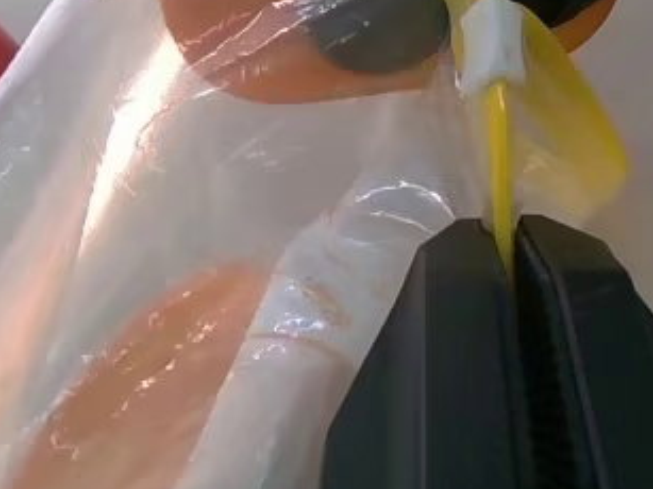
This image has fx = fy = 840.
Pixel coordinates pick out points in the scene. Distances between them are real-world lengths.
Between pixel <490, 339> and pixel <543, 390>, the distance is 0.3 in.
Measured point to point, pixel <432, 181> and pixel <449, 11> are 1.3 in apart.
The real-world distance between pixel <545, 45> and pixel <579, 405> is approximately 2.2 in.
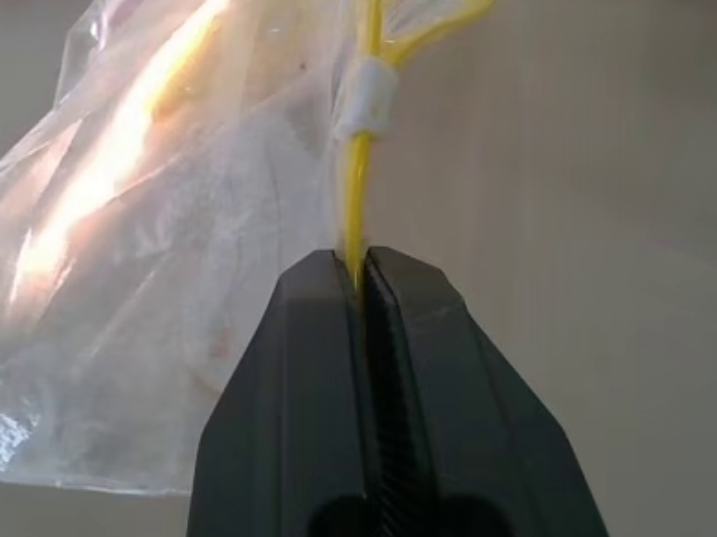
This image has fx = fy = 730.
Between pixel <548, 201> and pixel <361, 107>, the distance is 2.8 in.
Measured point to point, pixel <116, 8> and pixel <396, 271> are 8.9 in apart.
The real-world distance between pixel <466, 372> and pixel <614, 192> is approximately 3.8 in.
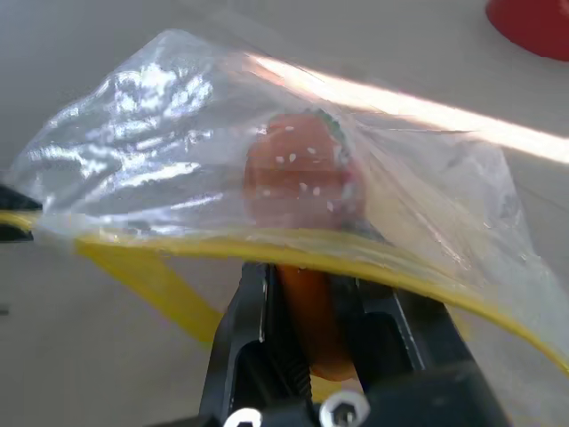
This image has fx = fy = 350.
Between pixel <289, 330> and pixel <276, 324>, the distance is 0.2 in.
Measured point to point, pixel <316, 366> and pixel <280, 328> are 0.6 in apart.
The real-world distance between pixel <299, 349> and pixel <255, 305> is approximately 0.5 in.
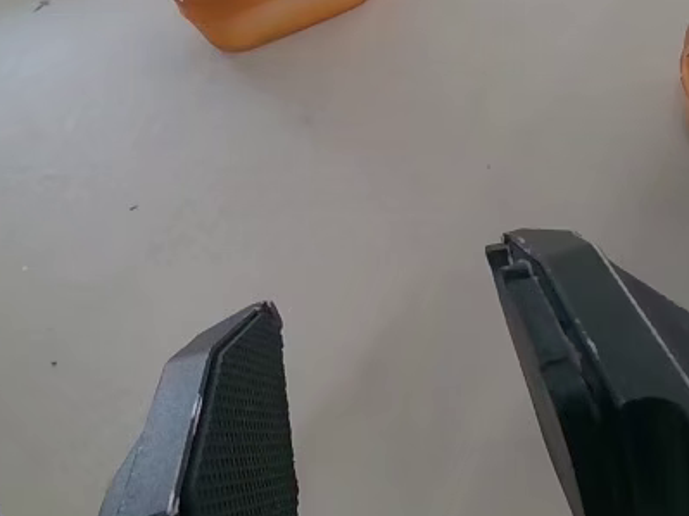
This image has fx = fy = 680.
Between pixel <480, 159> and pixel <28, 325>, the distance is 5.4 in.
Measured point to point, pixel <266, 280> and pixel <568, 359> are 4.8 in apart.
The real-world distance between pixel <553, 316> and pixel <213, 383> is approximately 1.5 in.
